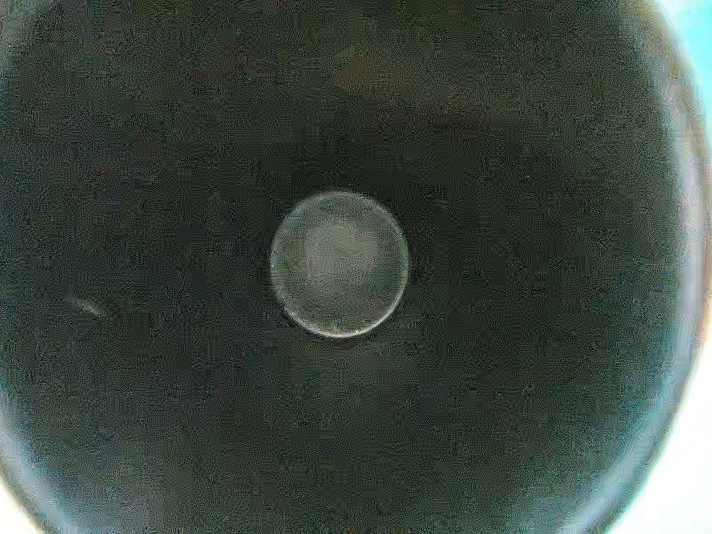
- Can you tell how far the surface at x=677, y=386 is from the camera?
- 4.6 centimeters
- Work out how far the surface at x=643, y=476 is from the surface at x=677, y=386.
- 1.5 centimeters
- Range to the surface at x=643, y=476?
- 4.4 centimeters
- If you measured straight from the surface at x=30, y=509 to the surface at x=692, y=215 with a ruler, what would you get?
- 13.2 centimeters
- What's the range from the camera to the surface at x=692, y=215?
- 5.9 centimeters
